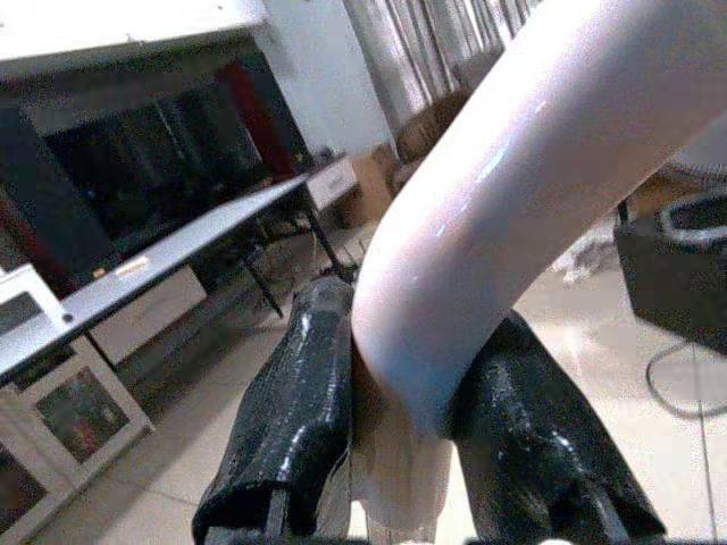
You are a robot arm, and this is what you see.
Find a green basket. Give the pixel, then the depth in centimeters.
not visible
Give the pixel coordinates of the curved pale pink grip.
500,217
